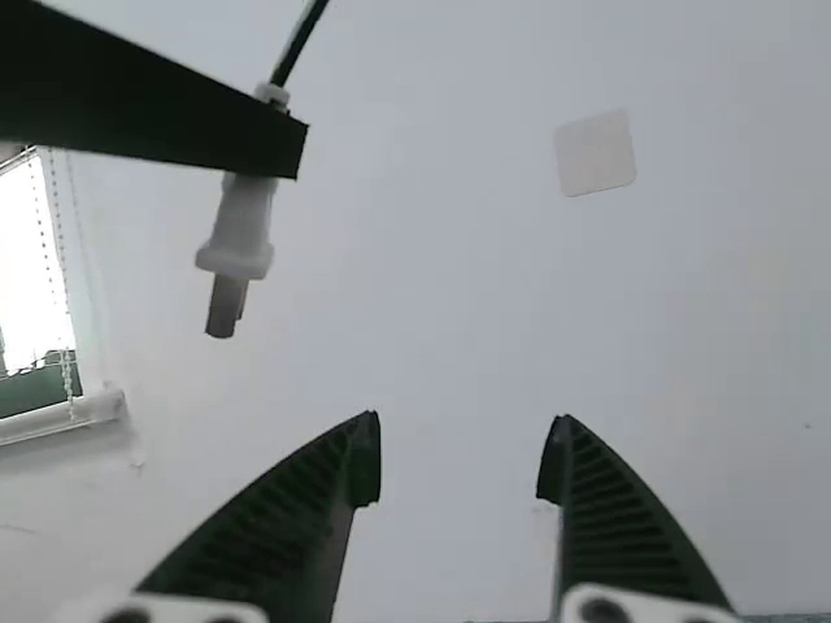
Any idea how wide the white square is? Answer: My estimate is 5.4 centimetres.
Length of the straight line joining the white square at (596,152) and the held plug at (236,253)? Answer: About 37.1 centimetres.
Which is farther away in this picture, the white square or the held plug? Answer: The farther one is the white square.
